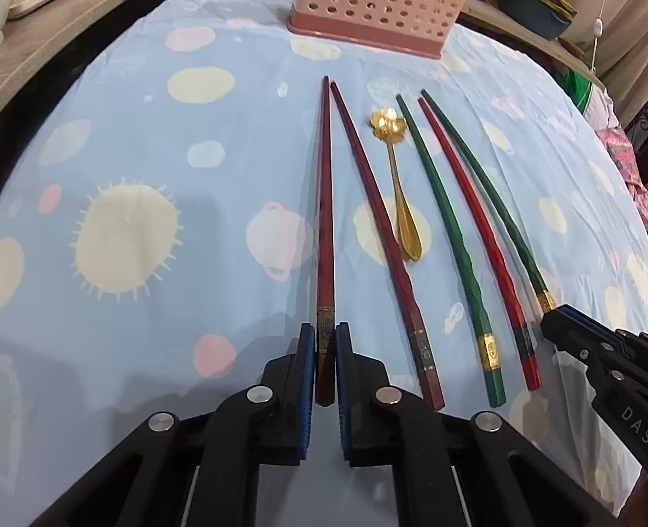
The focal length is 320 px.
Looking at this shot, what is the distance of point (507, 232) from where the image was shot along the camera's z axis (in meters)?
0.19

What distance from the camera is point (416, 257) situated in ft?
0.55

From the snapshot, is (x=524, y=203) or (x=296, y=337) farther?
(x=524, y=203)

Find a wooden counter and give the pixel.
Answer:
(35, 44)

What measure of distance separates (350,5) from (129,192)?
0.891ft

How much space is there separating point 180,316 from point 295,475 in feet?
0.28

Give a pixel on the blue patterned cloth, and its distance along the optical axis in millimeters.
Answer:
(114, 144), 165 millimeters

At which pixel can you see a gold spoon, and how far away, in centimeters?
(407, 234), 17.4 centimeters

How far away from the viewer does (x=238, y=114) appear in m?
0.20

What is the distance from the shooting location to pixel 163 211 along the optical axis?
0.15 meters

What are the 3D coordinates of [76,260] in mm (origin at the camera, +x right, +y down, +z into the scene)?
(-127, 0, 130)

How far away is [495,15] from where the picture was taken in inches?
20.10

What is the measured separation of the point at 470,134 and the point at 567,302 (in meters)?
0.16

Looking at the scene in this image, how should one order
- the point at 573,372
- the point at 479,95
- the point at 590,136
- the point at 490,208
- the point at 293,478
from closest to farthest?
1. the point at 293,478
2. the point at 573,372
3. the point at 490,208
4. the point at 479,95
5. the point at 590,136

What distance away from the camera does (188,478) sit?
2.32 inches

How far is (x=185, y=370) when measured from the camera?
12.2cm

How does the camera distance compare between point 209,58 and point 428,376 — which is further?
point 209,58

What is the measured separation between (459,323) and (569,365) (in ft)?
0.31

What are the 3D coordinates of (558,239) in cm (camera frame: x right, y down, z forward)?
(18.4, -1.6, 20.4)

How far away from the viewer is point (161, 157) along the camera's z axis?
0.17 m
